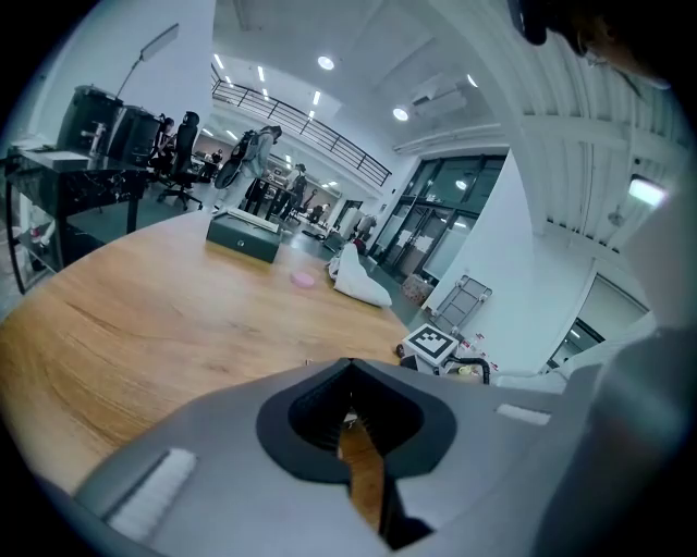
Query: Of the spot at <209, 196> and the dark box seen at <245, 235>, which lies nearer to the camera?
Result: The dark box seen at <245, 235>, by the look of it.
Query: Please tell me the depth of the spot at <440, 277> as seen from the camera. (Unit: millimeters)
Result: That's 4187 mm.
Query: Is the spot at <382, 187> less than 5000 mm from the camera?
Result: Nope
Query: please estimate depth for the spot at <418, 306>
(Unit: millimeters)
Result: 3959 mm or so.
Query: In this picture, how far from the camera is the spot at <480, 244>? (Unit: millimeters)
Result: Looks like 3012 mm.
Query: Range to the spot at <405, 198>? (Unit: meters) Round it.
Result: It's roughly 5.94 m from the lens.
